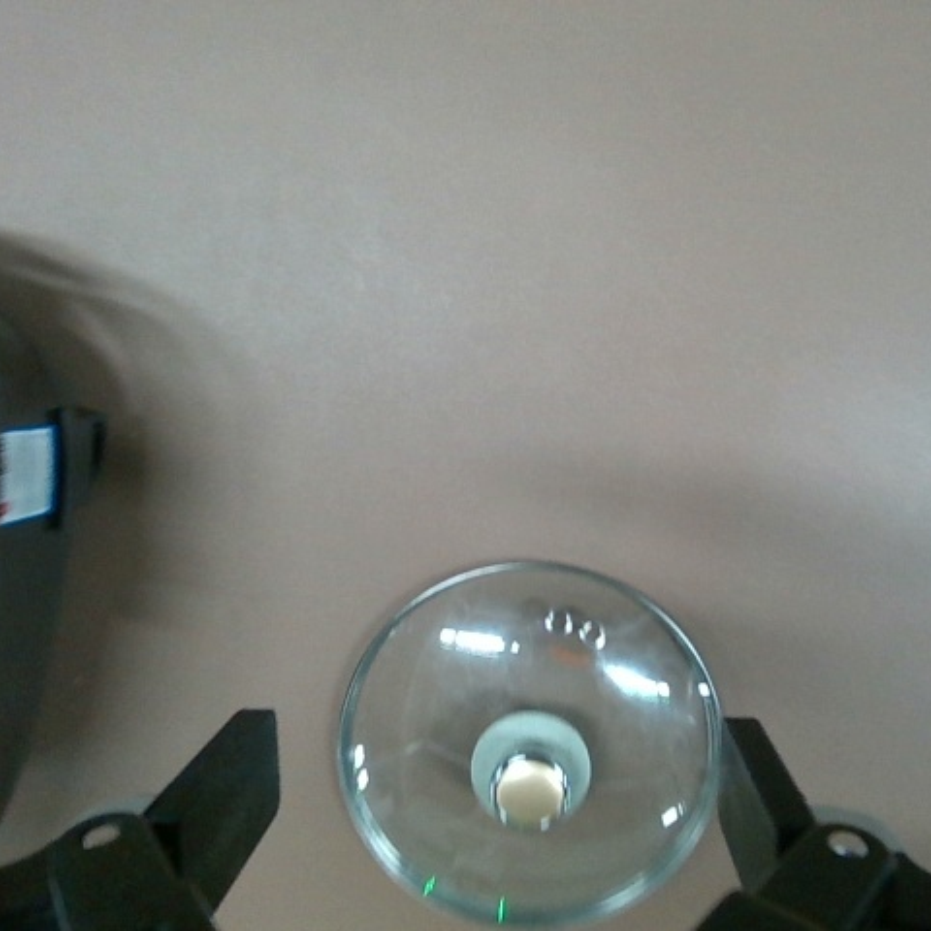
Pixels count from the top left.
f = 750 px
Can the camera see the lid right now? (Y/N)

Y

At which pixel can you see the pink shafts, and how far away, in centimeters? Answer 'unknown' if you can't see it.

unknown

